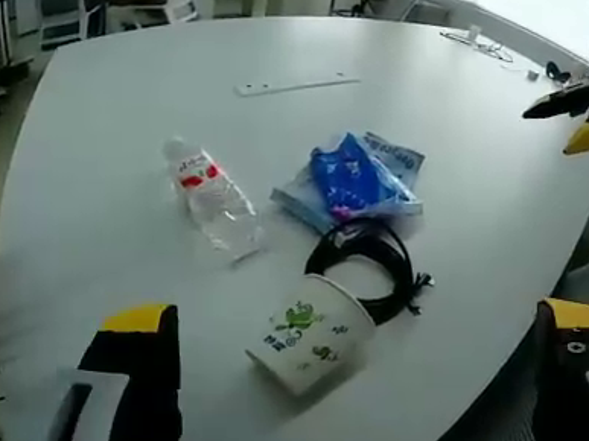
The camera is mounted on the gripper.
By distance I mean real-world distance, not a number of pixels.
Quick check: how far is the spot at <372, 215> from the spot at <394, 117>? 312 mm
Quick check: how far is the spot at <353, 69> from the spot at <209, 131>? 443 mm
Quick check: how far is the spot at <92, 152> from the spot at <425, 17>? 2626 mm
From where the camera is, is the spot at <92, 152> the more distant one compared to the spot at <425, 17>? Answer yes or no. no
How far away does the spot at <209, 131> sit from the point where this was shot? 470 mm
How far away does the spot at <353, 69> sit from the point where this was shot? 720 mm
